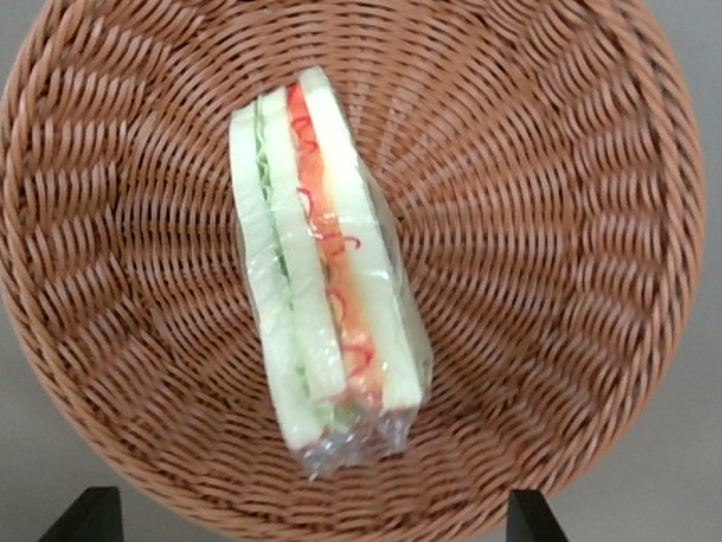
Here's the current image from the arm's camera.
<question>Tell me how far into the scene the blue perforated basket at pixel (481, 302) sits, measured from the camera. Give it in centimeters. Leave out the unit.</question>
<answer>not in frame</answer>
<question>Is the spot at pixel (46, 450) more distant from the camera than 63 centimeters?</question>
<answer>no</answer>
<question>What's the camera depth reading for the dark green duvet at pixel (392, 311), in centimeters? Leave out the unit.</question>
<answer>not in frame</answer>
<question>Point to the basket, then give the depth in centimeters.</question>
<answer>(566, 212), 30.2 centimeters</answer>
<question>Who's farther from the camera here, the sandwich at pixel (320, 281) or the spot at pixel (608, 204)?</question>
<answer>spot at pixel (608, 204)</answer>
